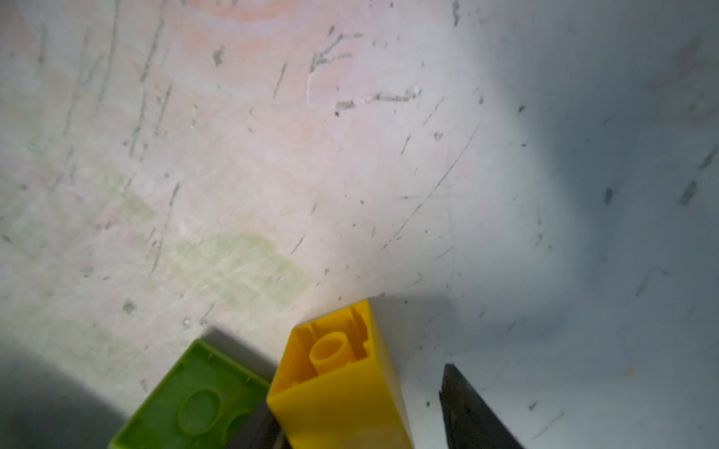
Distance of the surface at (125, 256) relative to the surface at (146, 308)?
[1] 1.9cm [2] 4.0cm
-> [1]
what depth is the surface at (393, 306) at
[1] 2.7cm [2] 9.8cm [3] 5.2cm
-> [2]
Guess how far the surface at (508, 387) is from the lens.
[1] 16.9cm [2] 7.3cm [3] 11.2cm
-> [3]
distance from camera to the surface at (146, 308)?
[1] 9.1cm [2] 14.7cm
-> [1]
